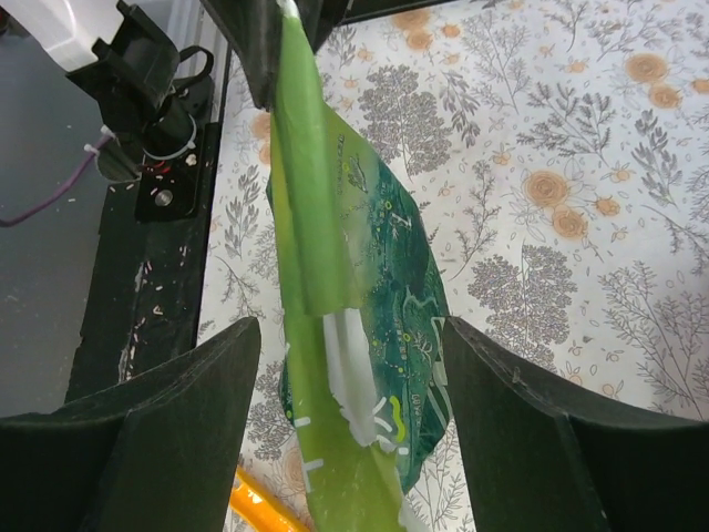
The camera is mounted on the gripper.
| the yellow-orange scoop at column 261, row 510 L/R | left |
